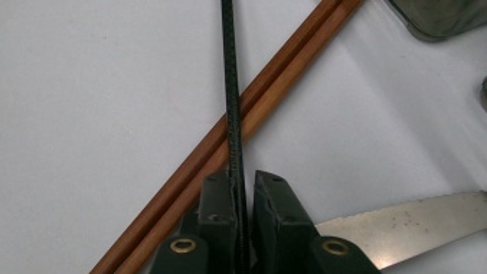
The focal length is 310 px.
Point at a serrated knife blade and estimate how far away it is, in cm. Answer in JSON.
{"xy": [395, 232], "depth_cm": 10.3}
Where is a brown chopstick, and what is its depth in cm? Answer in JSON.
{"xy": [267, 104], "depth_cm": 12.1}
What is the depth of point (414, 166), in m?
0.115
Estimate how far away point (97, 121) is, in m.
0.132
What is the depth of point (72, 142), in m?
0.129
